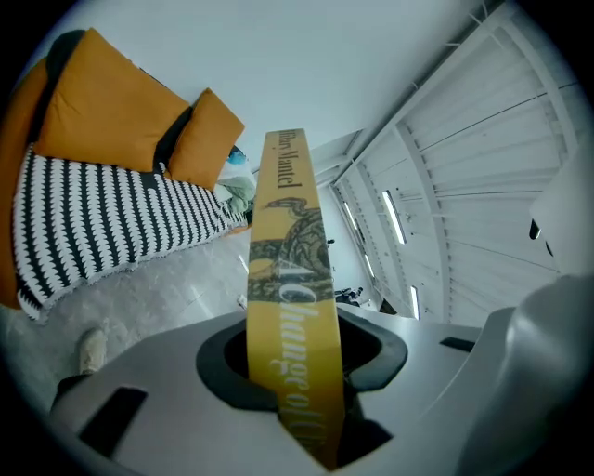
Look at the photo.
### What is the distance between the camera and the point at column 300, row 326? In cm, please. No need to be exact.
approximately 6 centimetres

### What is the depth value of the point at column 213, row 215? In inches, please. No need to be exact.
approximately 32 inches

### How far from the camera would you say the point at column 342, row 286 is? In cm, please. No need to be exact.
approximately 519 centimetres

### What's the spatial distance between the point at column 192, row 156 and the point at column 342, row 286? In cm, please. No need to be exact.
approximately 569 centimetres

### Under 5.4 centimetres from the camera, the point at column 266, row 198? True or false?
false

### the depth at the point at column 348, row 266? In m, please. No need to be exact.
approximately 5.19 metres

